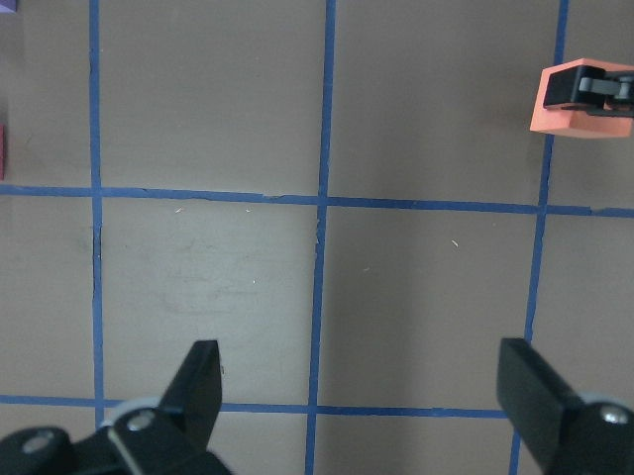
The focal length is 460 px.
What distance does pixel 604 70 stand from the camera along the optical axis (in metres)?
0.35

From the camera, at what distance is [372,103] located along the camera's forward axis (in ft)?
1.60

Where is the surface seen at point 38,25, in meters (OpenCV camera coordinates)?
(-0.291, -0.217, 0.467)

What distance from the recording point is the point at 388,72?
19.08 inches

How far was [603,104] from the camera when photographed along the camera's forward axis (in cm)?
35.5

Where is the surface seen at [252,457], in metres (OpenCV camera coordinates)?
(-0.078, 0.248, 0.513)

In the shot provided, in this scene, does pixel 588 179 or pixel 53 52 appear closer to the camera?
pixel 53 52

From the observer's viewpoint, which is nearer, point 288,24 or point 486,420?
point 288,24

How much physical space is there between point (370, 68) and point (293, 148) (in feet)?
0.39

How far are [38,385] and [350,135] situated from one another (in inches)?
17.18

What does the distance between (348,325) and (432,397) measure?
0.13 m

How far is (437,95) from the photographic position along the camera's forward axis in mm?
489

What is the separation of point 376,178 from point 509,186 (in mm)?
146

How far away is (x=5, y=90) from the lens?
1.546 feet

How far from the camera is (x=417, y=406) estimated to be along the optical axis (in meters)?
0.51

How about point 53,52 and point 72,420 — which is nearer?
point 53,52

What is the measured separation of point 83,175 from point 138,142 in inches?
2.66

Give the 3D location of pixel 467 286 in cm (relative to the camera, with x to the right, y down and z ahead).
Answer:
(16.1, 5.5, 50.6)

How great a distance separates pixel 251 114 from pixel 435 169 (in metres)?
0.20

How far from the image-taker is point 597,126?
1.254 ft

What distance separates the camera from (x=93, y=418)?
50.6cm
